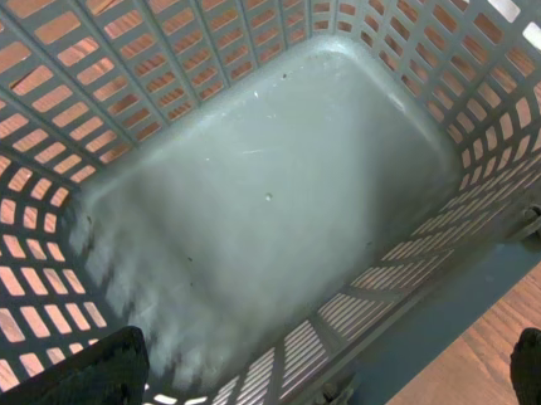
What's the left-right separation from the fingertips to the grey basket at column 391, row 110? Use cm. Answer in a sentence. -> The lateral move that lines the hand up with the grey basket is 6.8 cm to the right.
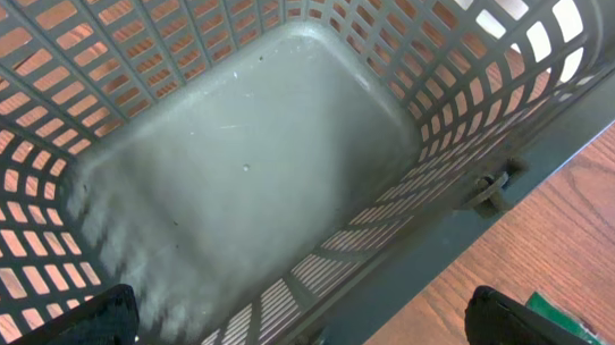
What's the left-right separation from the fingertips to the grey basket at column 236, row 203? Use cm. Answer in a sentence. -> The lateral move that lines the hand up with the grey basket is 6.5 cm to the left.
